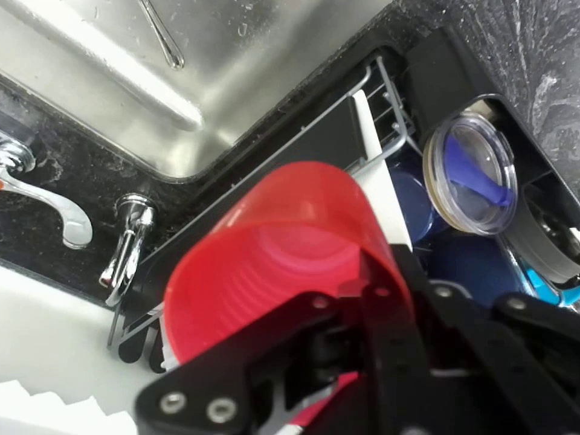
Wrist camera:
> Let me know the depth of the point at (560, 123).
a: 47 centimeters
b: 177 centimeters
c: 91 centimeters
a
> Let me know the depth of the point at (414, 328).
a: 10 centimeters
b: 6 centimeters
a
> Let me know the depth of the point at (159, 279).
a: 23 centimeters
b: 48 centimeters
b
> Let me know the depth of the point at (45, 20).
a: 24 centimeters
b: 53 centimeters
b
